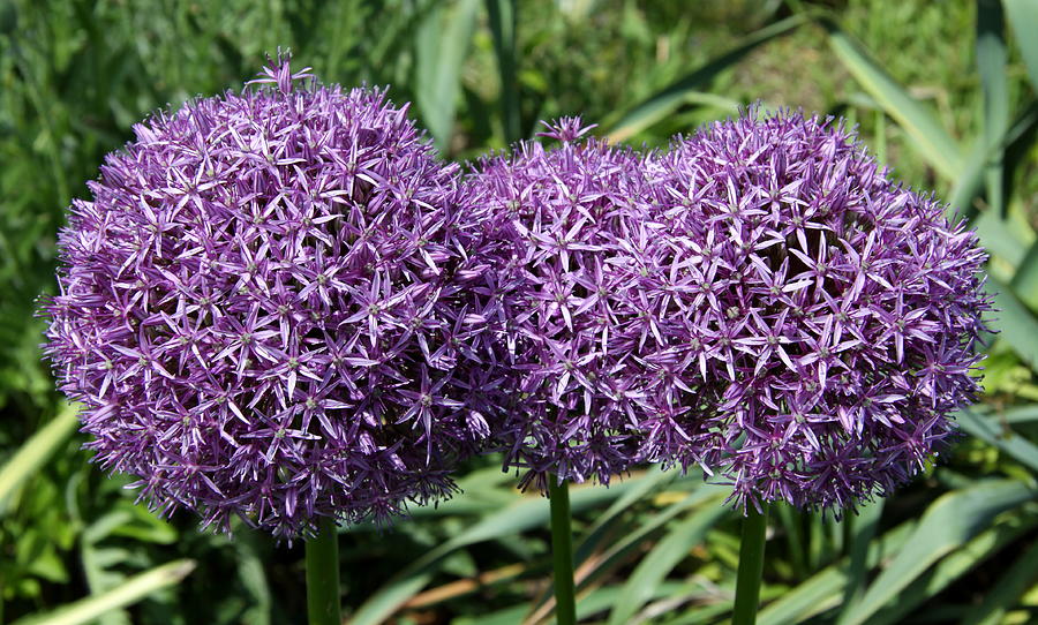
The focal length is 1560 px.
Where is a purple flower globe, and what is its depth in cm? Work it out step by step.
Position in the image: (277, 310)
Opposite edges: (201, 99), (353, 518)
Size in the image = √((353 - 201)² + (518 - 99)²) = 446 px
Physical size ≈ 12.0 cm
Distance = focal length · physical size / size in the image = 1560 · 12.0 / 446 = 42.0 cm
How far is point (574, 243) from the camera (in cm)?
42.9
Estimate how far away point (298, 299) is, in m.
0.409
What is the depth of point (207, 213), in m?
0.417
